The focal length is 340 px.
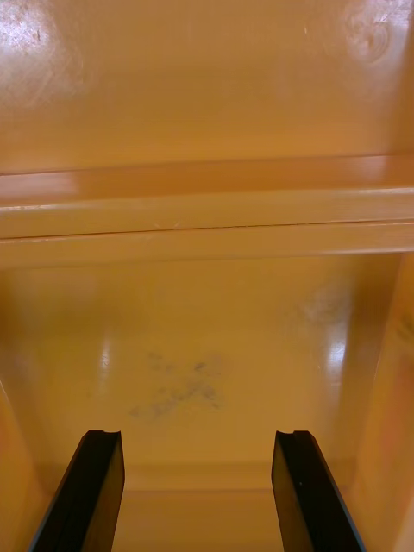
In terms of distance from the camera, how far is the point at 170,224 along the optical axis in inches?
5.83

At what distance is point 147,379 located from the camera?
268 mm

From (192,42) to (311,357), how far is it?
0.220 meters

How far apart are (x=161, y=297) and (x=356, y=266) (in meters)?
0.134

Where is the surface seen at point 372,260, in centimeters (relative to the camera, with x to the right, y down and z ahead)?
(11.5, -1.0, 22.5)

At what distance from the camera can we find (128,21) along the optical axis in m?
0.168

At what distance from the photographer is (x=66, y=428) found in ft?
0.967

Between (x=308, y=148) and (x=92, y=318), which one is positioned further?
(x=92, y=318)

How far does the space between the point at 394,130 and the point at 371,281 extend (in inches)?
3.77

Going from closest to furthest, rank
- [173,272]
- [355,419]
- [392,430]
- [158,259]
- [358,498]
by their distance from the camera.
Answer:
1. [158,259]
2. [173,272]
3. [392,430]
4. [355,419]
5. [358,498]

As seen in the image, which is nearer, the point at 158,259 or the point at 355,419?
the point at 158,259

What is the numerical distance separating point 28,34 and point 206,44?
0.091 metres

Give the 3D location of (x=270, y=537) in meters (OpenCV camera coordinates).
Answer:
(0.063, 0.233, 0.299)

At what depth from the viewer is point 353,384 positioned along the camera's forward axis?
27.1 cm

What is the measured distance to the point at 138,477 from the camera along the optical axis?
322 millimetres

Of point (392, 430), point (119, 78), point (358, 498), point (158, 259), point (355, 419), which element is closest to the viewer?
point (158, 259)

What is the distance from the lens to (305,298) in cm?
23.7

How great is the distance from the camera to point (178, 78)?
0.179m

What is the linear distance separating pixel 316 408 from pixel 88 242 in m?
0.233

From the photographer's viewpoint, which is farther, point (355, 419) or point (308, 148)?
point (355, 419)

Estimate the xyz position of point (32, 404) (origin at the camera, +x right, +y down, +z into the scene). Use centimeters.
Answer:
(-14.0, 10.7, 28.3)

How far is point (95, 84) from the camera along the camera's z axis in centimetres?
18.0

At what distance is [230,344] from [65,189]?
156mm
